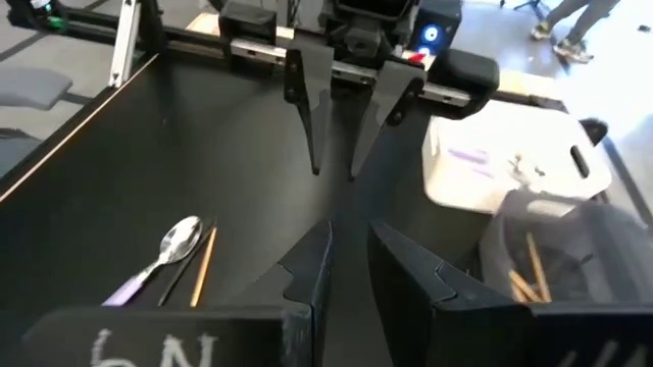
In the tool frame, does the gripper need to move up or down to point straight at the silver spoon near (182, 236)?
down

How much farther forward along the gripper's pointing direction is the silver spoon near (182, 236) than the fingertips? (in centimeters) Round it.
approx. 22 cm

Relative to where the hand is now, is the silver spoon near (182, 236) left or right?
left

